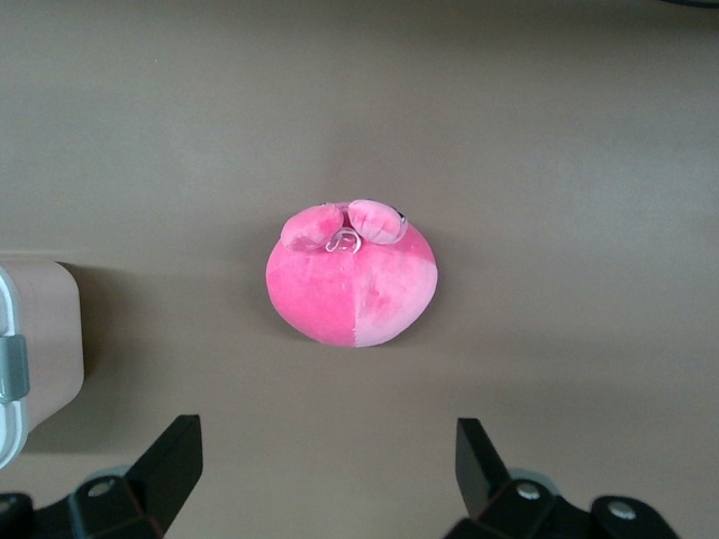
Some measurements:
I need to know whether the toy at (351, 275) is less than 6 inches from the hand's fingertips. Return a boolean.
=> false
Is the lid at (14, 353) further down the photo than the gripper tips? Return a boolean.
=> false
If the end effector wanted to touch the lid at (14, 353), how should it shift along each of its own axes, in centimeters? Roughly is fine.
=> left 33 centimeters, down 5 centimeters and forward 26 centimeters
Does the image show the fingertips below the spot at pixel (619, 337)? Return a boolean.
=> true
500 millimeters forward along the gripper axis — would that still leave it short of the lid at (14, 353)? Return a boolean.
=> false
